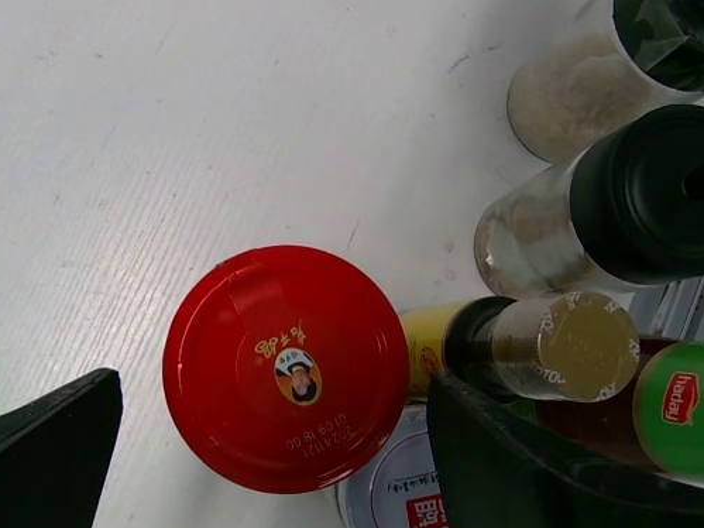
width of the red-capped jar in scene	0.065 m
distance camera to the bottle at pixel 566,346	0.137 m
